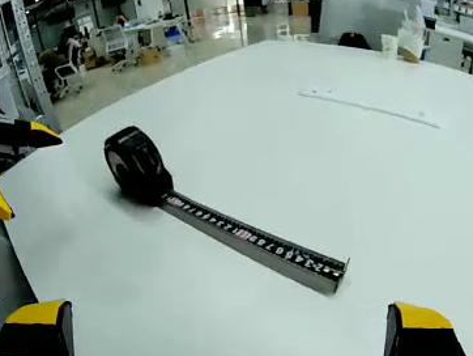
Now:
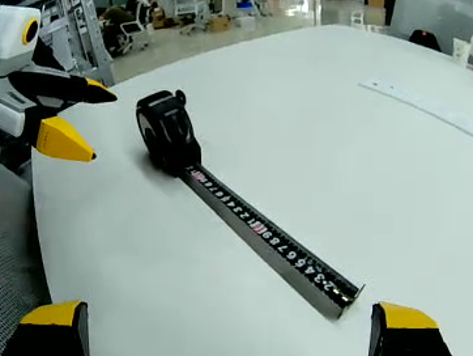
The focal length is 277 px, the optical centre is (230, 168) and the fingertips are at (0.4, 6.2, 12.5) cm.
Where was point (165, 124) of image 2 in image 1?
[137, 158]
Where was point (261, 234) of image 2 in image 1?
[248, 239]
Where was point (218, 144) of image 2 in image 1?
[185, 170]
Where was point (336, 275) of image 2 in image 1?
[322, 257]
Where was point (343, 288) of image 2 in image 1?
[332, 266]
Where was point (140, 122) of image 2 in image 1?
[110, 159]
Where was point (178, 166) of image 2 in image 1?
[154, 196]
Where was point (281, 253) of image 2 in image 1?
[270, 250]
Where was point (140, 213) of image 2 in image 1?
[122, 246]
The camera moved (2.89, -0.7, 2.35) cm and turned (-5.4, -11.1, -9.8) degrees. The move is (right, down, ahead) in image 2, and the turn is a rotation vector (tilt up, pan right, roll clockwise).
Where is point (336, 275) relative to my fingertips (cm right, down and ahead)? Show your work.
In image 1: (322, 257)
Lens distortion: too large to triangulate
Estimated depth ≈ 18.7 cm
Right of the camera ≈ 8.0 cm
Down from the camera ≈ 8.0 cm
From the fingertips = (right, down, depth) - fingertips = (8.0, 8.0, 18.7) - (0.4, 6.2, 12.5) = (7.6, 1.8, 6.2) cm
If I closed now, would that point be between the fingertips? no
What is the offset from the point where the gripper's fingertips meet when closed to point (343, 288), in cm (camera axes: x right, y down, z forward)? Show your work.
In image 1: (332, 266)
Lens distortion: too large to triangulate
Estimated depth ≈ 17.6 cm
Right of the camera ≈ 8.3 cm
Down from the camera ≈ 8.7 cm
From the fingertips = (right, down, depth) - fingertips = (8.3, 8.7, 17.6) - (0.4, 6.2, 12.5) = (7.9, 2.5, 5.1) cm
If I closed now, would that point be between the fingertips? no
